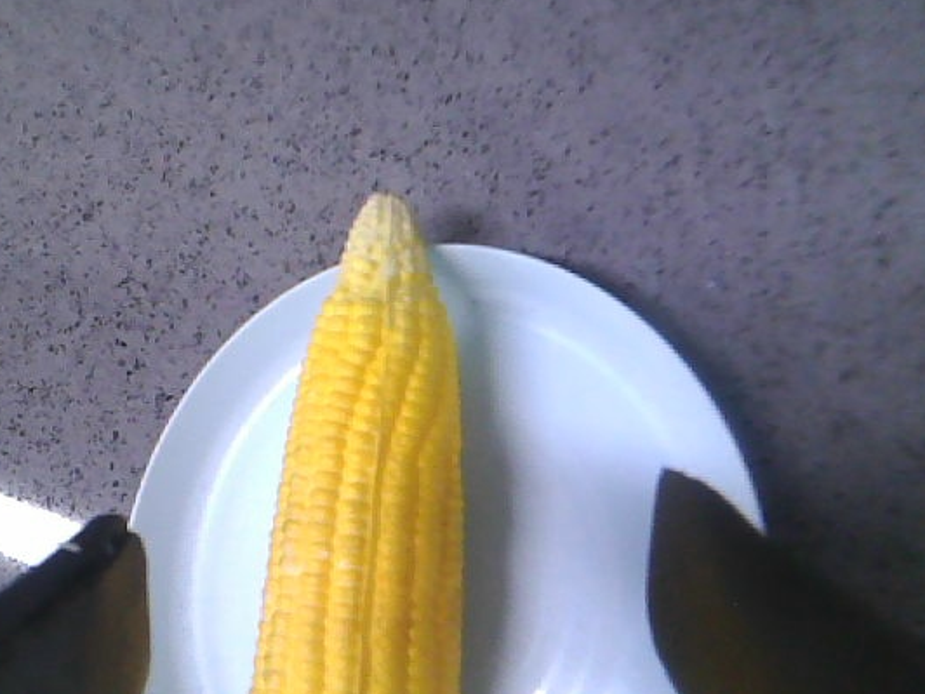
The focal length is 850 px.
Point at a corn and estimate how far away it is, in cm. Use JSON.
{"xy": [359, 651], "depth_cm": 19.1}
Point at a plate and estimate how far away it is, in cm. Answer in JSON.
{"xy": [583, 404], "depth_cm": 21.9}
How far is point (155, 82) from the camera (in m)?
0.349
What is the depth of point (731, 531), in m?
0.101
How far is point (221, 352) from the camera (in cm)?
26.7
